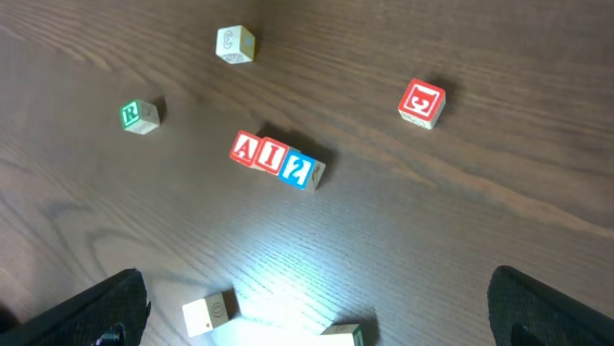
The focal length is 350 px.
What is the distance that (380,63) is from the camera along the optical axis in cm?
34.0

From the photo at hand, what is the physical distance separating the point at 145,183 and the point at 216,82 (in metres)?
0.154

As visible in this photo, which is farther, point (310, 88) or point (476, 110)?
point (310, 88)

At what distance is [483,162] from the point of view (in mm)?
295

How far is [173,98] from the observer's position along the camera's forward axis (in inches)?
17.14

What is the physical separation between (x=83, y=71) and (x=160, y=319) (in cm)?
36.4

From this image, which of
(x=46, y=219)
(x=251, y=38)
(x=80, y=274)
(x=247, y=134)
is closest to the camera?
(x=247, y=134)

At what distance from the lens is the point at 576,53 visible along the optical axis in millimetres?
279

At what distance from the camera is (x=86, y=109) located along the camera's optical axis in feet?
1.620

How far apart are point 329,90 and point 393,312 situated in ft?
0.715

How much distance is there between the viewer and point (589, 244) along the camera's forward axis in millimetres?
261

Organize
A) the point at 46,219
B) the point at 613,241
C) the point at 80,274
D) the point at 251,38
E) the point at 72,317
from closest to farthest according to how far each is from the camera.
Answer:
the point at 72,317 < the point at 613,241 < the point at 251,38 < the point at 80,274 < the point at 46,219

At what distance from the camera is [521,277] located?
0.269 ft

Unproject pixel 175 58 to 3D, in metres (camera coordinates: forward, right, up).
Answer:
(0.441, -0.165, 0.144)

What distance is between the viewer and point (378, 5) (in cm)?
34.7

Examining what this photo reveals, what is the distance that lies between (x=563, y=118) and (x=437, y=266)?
157 mm

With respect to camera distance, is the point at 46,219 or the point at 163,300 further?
the point at 46,219

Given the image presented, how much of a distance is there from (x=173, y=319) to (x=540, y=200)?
0.385 m

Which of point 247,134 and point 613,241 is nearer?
point 613,241

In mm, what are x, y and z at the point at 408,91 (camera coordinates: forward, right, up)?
(296, 86, 69)

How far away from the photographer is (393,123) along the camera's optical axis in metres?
0.328

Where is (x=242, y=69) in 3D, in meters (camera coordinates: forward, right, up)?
(0.400, -0.073, 0.118)

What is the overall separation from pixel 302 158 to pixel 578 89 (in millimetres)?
233
